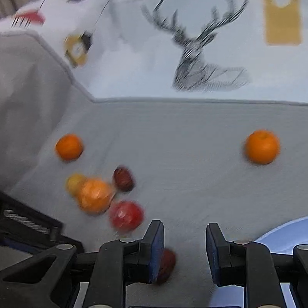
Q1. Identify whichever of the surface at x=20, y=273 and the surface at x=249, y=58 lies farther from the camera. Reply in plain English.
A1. It's the surface at x=249, y=58.

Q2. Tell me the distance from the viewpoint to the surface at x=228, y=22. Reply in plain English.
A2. Close to 448 mm.

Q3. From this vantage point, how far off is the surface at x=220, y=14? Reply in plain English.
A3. The camera is 452 mm from the surface at x=220, y=14.

